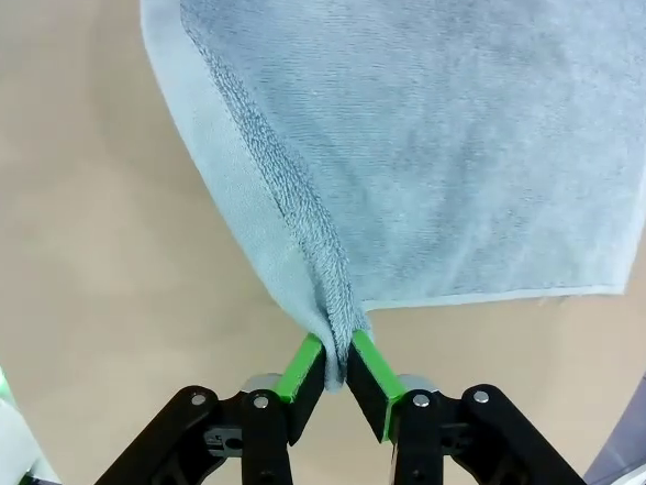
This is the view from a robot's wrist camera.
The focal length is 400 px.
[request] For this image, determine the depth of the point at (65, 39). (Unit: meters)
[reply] Looks like 0.159m.
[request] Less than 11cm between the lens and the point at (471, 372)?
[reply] no
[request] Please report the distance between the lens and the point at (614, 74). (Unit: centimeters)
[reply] Approximately 19.4cm.
